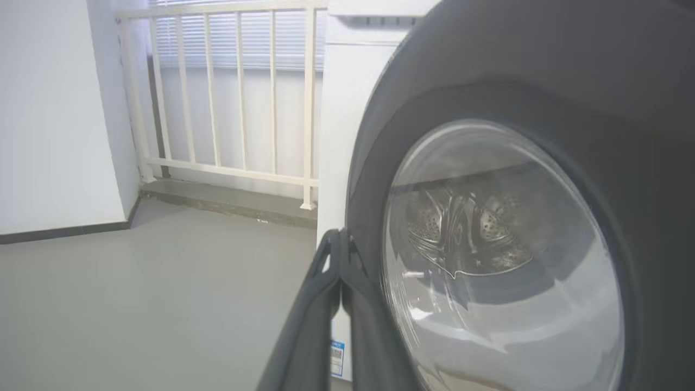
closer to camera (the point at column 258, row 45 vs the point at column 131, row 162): the point at column 258, row 45
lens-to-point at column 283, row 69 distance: 44.9 inches
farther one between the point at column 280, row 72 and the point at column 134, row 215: the point at column 134, row 215
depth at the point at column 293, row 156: 49.5 inches
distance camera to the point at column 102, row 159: 45.3 inches
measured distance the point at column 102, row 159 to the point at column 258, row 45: 33.2 inches
